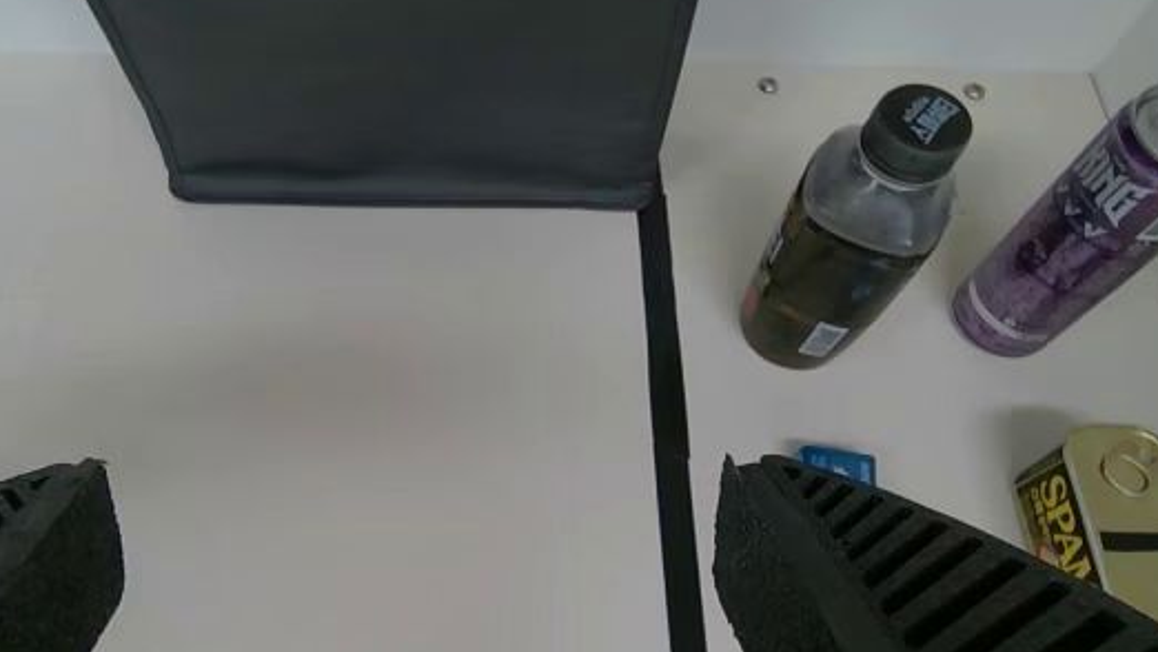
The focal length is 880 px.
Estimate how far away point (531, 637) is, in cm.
43.2
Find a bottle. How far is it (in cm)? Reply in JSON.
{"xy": [846, 229], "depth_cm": 39.0}
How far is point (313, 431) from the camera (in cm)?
47.7
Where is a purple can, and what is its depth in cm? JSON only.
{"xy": [1092, 216], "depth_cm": 40.5}
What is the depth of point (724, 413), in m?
0.485
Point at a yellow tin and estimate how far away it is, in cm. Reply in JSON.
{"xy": [1110, 517], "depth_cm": 41.7}
